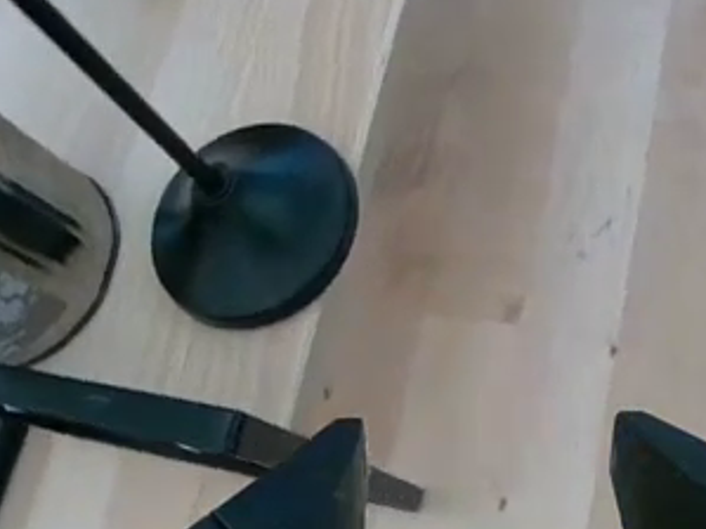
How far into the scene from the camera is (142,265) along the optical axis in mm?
260

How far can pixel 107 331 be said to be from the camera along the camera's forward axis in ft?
0.832

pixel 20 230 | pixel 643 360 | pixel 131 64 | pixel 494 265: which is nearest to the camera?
pixel 20 230

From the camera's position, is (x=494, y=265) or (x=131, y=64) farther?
(x=494, y=265)

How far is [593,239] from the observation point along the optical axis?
0.365 metres

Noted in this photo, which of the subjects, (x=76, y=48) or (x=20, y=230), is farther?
(x=20, y=230)

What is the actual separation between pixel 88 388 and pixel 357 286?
20.9 centimetres

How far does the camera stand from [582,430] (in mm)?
333

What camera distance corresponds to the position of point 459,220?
39.3 cm

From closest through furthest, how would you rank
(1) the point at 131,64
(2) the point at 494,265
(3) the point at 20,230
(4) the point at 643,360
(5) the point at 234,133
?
(3) the point at 20,230 → (5) the point at 234,133 → (1) the point at 131,64 → (4) the point at 643,360 → (2) the point at 494,265

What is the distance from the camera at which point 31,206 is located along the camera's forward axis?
0.232 metres

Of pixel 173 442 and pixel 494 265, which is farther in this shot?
pixel 494 265

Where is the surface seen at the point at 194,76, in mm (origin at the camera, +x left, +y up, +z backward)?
(57, 68, -286)

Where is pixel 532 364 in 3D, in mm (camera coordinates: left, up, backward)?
(-85, -47, -352)

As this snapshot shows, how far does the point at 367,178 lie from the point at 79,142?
0.370 ft

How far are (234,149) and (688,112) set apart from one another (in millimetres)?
244

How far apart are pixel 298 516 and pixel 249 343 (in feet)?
0.532

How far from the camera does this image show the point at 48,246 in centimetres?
23.9

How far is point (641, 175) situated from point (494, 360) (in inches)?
4.60

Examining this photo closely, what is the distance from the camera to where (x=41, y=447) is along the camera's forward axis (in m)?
0.425

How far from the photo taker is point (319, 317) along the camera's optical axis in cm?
23.1

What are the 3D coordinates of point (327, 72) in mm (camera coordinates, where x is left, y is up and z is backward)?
(8, 65, -266)

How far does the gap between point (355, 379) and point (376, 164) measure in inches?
5.89
